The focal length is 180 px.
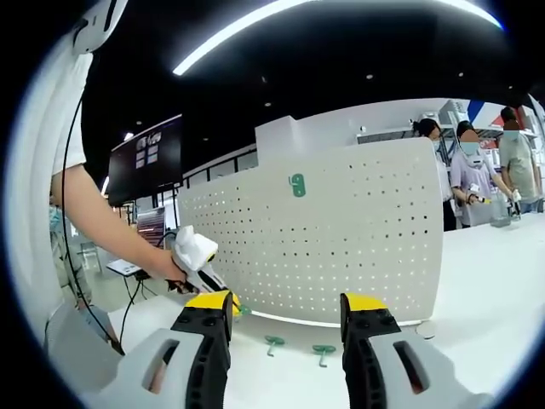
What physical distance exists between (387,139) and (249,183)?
7.966ft

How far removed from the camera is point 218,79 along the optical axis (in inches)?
75.38

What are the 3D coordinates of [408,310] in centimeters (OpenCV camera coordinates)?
(25.5, 20.6, 25.5)

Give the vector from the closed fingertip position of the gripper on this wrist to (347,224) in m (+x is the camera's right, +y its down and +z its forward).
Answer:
(0.107, -0.027, 0.183)

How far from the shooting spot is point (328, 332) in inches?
12.26

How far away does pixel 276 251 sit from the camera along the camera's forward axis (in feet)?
1.25

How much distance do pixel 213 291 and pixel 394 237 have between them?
350 mm

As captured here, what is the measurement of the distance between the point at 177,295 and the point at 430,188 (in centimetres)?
80.8

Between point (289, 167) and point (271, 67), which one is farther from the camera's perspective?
point (271, 67)

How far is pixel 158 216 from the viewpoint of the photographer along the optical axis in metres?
0.74

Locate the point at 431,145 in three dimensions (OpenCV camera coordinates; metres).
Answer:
(0.267, -0.114, 0.225)

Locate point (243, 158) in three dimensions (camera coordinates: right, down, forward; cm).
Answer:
(-90.0, -115.4, 398.6)

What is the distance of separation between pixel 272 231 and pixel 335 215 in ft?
0.45

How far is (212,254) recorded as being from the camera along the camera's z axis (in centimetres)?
30.9

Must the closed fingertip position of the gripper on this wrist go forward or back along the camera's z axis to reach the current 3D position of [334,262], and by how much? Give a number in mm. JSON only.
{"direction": "forward", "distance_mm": 198}

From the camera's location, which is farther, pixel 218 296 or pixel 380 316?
pixel 218 296

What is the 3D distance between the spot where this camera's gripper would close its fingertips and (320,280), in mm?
240

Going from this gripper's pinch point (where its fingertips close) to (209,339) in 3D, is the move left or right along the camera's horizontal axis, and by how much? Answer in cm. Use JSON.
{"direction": "left", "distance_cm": 4.1}

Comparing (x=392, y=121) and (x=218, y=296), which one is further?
(x=392, y=121)

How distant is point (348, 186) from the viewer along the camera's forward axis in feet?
1.00

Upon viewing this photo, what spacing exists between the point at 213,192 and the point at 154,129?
1.981 ft

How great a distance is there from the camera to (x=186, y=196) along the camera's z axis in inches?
20.49

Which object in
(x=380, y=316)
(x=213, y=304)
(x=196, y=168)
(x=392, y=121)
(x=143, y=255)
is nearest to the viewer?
(x=380, y=316)

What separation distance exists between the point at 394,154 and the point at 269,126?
3087mm

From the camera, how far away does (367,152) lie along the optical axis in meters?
0.28

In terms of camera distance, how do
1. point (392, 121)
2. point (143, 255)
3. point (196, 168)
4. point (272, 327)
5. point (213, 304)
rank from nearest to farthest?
point (213, 304) < point (143, 255) < point (272, 327) < point (392, 121) < point (196, 168)

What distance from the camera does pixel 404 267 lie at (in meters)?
0.26
